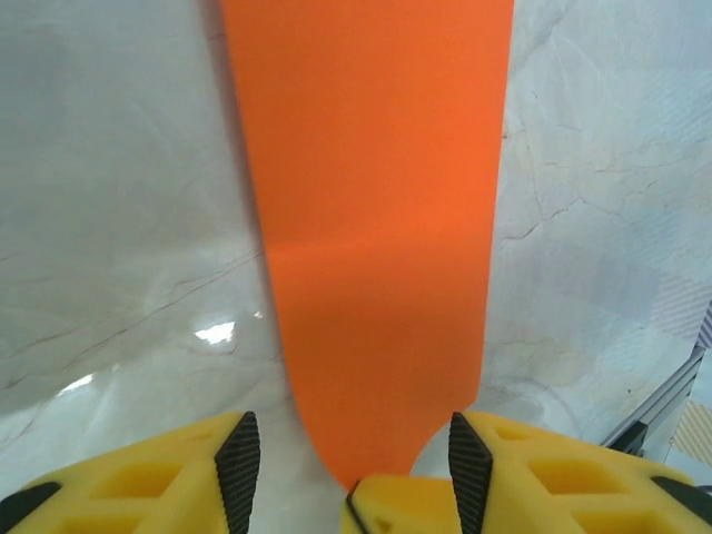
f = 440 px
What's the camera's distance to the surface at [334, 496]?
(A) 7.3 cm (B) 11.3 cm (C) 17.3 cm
C
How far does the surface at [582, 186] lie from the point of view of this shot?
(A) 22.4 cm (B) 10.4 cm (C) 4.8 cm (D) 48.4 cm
A
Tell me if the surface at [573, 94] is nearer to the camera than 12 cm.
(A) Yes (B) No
B
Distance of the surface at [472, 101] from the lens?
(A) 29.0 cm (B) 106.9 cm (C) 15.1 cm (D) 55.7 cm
C
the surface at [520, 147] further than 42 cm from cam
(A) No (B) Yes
A
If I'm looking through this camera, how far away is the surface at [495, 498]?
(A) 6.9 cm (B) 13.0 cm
A
